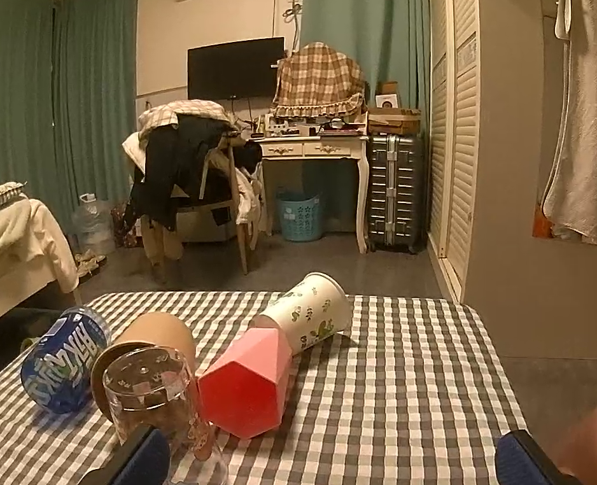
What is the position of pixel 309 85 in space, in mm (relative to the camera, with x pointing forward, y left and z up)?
(2410, -49, 1024)

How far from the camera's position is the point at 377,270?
204.1cm

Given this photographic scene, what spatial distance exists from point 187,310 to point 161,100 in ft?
9.12

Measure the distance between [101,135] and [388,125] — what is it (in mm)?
2417

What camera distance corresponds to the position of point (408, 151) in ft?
6.96

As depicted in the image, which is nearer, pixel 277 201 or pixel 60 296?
pixel 60 296

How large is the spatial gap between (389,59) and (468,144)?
125.7 cm

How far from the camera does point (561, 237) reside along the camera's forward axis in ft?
3.35

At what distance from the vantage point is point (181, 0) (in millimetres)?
2555

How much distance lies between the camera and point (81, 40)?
2.85 metres

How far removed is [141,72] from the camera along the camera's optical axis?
110.62 inches

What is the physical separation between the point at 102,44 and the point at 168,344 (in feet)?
11.66

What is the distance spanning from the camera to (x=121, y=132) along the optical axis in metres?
3.01

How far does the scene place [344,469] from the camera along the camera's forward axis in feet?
0.77

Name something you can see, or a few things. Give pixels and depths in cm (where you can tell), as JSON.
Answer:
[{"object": "pink faceted cup", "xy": [249, 386], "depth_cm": 26.1}, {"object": "blue cup", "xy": [64, 366], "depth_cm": 29.2}, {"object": "glass cup", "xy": [163, 411]}]

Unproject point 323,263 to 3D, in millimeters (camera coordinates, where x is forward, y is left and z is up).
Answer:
(2195, -137, -115)

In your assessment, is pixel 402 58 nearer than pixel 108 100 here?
Yes

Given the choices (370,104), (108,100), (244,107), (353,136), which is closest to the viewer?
(353,136)
